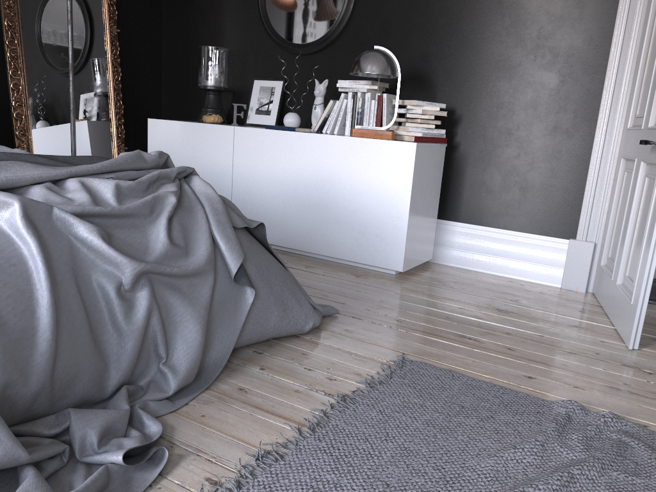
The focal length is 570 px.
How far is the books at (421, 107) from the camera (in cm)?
394.5
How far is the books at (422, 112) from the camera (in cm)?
393.3
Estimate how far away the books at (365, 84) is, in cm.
415.1
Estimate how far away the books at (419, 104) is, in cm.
390.9
